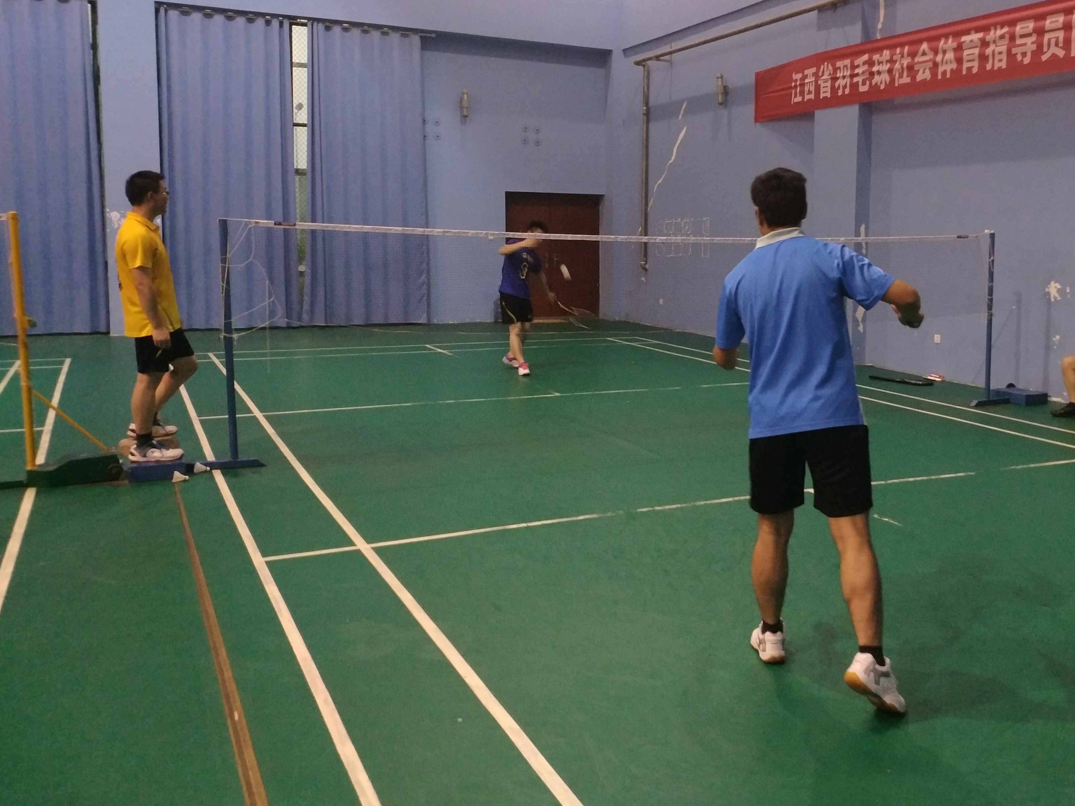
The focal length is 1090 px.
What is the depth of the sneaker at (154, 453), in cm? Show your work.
Edges: (125, 454), (183, 452)
True span across the line of sight ~ 35.1 cm
Span in the image = sqrt((183 - 125)**2 + (454 - 452)**2) = 58 px
Distance from the camera = focal length * true span / span in the image = 1090 * 35.1 / 58 = 659.6 cm
